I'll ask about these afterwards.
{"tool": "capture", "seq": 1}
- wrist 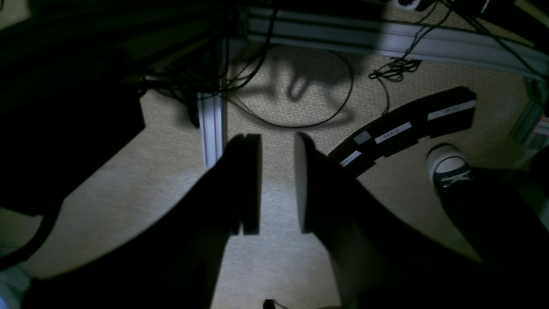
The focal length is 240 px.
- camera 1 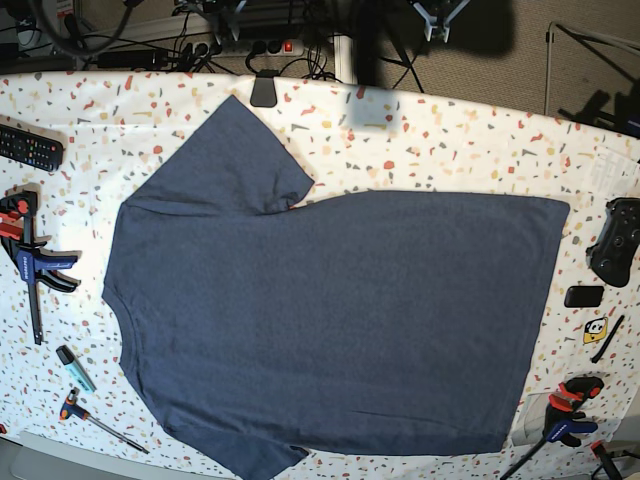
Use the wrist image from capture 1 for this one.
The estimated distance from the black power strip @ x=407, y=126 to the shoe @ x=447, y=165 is 0.229m.
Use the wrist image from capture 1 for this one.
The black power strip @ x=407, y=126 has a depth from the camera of 0.608m.
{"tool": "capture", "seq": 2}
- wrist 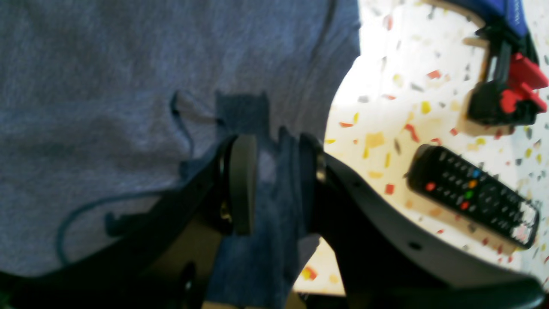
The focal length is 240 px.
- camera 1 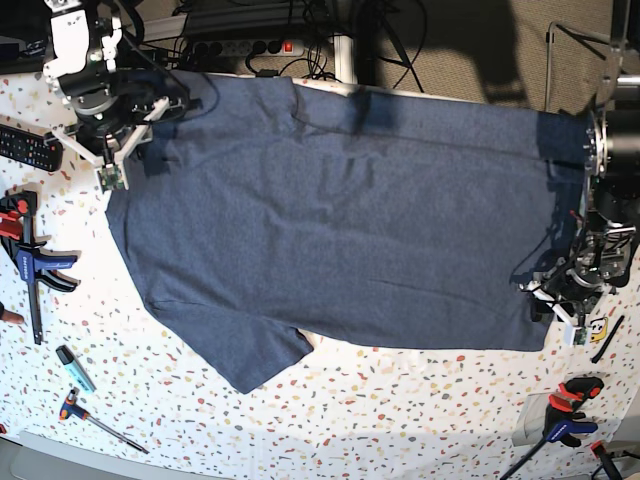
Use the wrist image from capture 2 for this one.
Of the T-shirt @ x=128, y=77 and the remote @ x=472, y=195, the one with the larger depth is the remote.
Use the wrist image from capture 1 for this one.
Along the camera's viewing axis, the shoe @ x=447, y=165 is 0.706m out.
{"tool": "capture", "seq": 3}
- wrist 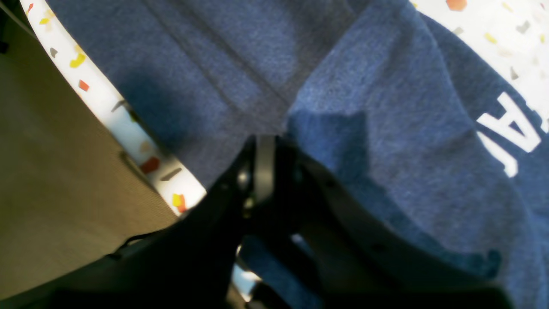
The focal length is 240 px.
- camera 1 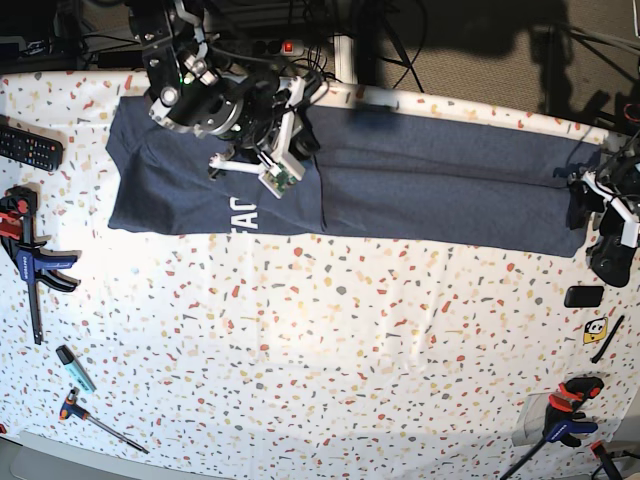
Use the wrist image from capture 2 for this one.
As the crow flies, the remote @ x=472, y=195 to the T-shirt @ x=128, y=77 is 0.291m.
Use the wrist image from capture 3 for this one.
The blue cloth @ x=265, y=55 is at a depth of 0.133m.
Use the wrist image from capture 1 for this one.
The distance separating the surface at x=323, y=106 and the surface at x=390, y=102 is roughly 0.192m.
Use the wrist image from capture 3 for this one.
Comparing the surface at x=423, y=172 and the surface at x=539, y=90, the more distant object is the surface at x=539, y=90.
